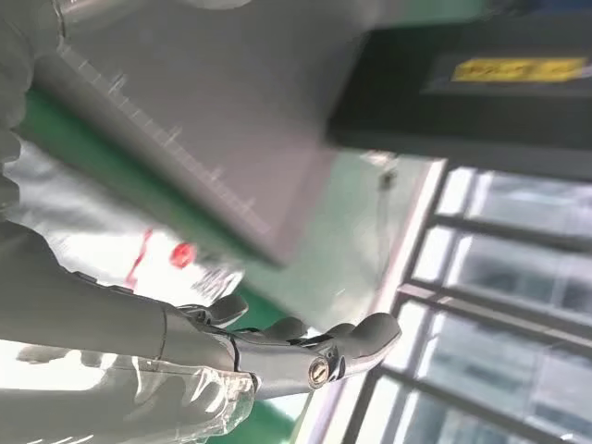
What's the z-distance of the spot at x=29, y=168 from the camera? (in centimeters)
about 22.2 cm
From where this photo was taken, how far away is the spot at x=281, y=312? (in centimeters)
about 46.9 cm
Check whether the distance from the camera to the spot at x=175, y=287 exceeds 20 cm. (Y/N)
Y
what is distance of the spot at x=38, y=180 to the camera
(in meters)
about 0.227 m
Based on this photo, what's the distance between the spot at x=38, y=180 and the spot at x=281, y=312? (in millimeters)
about 304 mm
